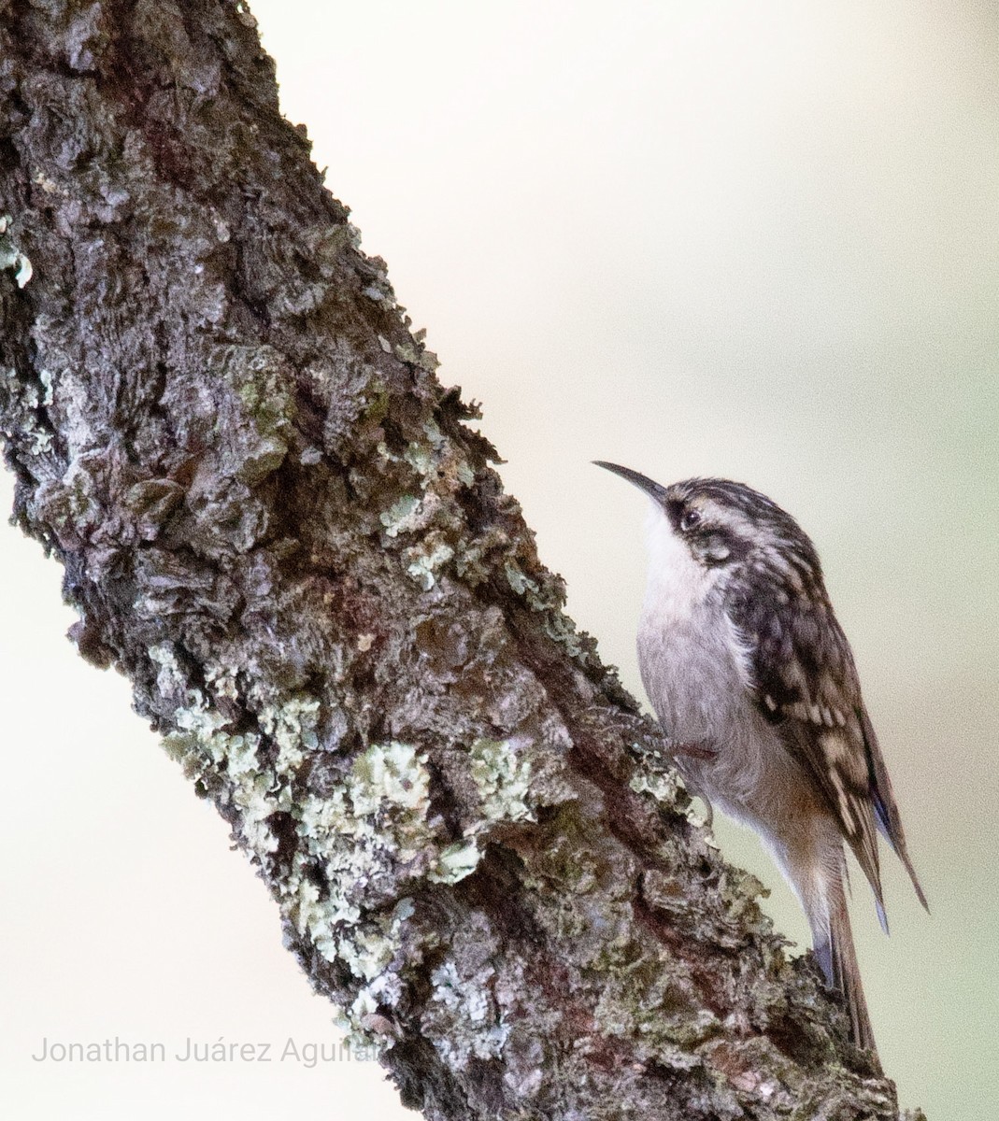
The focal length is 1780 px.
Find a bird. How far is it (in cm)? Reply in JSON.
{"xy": [764, 702], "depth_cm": 34.6}
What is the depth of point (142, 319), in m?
0.248
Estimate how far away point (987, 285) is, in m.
0.473
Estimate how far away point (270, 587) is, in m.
0.246
